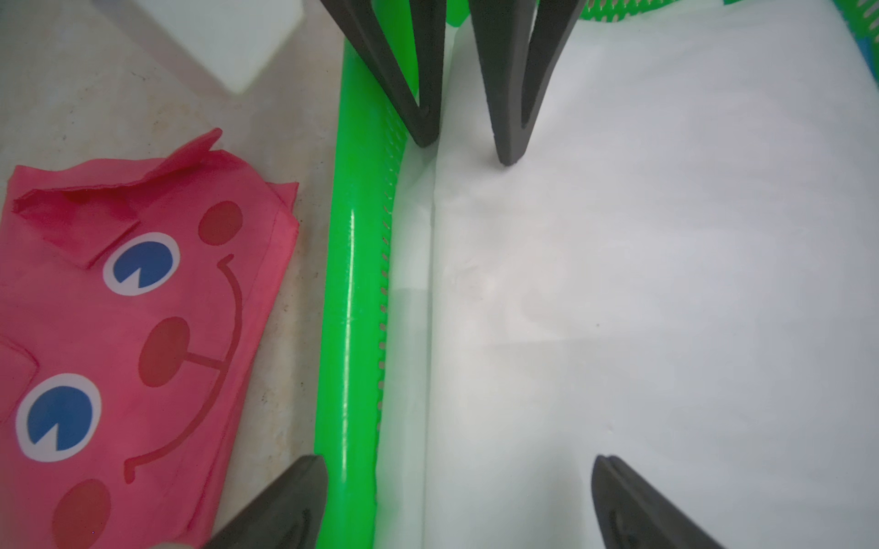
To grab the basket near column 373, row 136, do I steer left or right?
Left.
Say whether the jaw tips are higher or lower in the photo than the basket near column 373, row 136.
Lower.
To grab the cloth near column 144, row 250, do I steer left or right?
Left.
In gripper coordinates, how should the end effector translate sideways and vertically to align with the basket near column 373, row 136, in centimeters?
Left 3.3 cm / up 8.3 cm.
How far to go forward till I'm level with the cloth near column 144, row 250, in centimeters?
~13.8 cm.
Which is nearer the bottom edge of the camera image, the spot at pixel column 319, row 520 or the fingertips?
The spot at pixel column 319, row 520.
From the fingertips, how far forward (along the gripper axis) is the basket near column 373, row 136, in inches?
~3.4 in.
